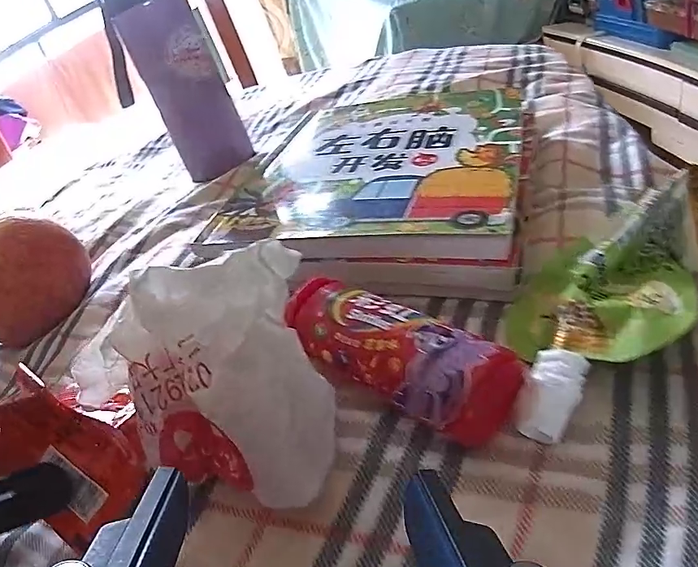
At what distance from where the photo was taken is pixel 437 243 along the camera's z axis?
202 millimetres

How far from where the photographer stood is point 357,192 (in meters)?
0.25

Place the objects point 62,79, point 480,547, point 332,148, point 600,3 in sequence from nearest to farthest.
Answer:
point 480,547 < point 332,148 < point 600,3 < point 62,79

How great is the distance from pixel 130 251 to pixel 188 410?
220 mm

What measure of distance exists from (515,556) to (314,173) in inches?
8.81

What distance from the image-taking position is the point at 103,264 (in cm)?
32.8

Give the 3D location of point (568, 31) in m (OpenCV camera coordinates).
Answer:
(0.680, -0.783, 1.287)

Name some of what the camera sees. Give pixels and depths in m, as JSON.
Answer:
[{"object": "purple flask", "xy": [184, 84], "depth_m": 0.364}, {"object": "small white bottle", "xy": [550, 393], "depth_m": 0.141}, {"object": "wrapper", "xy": [54, 442], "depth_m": 0.145}, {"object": "green packet", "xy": [607, 296], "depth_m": 0.154}, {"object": "apple", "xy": [22, 279], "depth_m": 0.263}]

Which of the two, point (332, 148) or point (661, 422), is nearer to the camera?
point (661, 422)

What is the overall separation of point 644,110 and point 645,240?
1.23 meters

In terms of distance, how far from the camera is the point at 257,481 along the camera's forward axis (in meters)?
0.14

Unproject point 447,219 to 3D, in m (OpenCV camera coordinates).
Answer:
(0.042, -0.027, 0.208)

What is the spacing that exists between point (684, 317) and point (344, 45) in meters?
1.79

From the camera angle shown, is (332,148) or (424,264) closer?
(424,264)

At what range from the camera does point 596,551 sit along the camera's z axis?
109 millimetres

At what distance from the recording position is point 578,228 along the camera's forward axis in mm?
219

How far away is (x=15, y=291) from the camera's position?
10.30 inches

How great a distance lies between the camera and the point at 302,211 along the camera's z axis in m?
0.25
